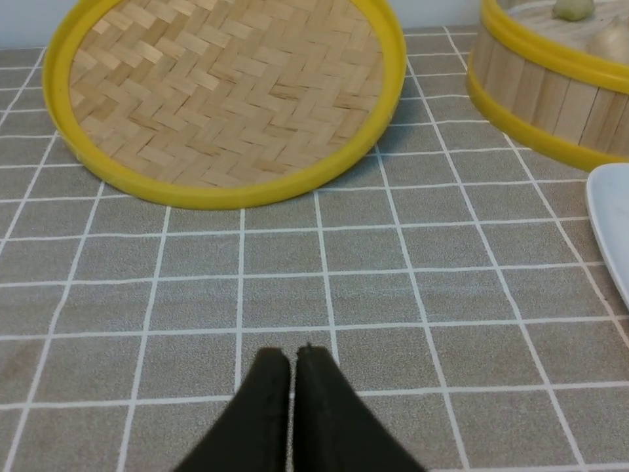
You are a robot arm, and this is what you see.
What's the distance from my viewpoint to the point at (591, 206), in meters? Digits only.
0.335

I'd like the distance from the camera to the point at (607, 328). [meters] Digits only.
0.304

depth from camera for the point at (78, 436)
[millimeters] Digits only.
250

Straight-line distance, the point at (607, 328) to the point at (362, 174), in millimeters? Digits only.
173

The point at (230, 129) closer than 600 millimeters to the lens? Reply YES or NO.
YES

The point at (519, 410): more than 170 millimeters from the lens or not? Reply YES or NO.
YES

